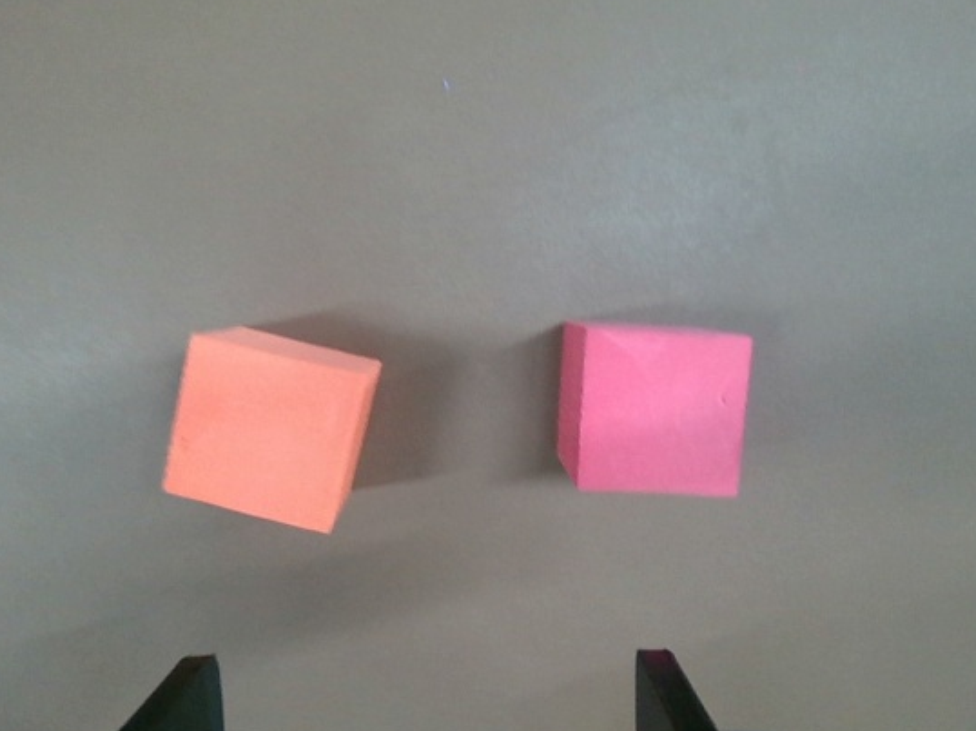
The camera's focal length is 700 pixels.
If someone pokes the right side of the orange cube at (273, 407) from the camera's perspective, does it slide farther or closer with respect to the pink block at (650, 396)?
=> farther
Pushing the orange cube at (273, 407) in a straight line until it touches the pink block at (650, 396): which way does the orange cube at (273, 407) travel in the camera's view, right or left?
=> right
